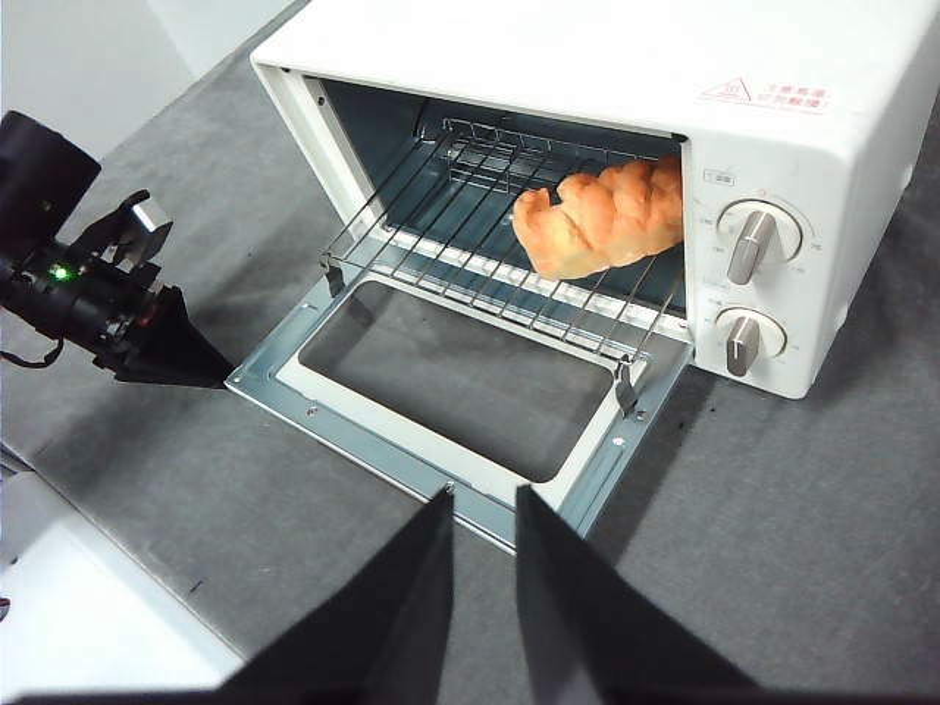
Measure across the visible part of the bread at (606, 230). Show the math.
True size ≈ 5.8 cm
Edge pixels: (591, 173), (616, 267)
Size in pixels = √((616 - 591)² + (267 - 173)²) = 97 px
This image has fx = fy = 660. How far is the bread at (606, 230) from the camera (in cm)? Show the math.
Distance = focal length · true size / size in pixels = 660 · 5.8 / 97 = 39.5 cm
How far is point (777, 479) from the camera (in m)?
0.38
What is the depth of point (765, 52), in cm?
28.8
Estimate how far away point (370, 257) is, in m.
0.56
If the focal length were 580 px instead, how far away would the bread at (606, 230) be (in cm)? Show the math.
Distance = focal length · true size / size in pixels = 580 · 5.8 / 97 = 34.7 cm
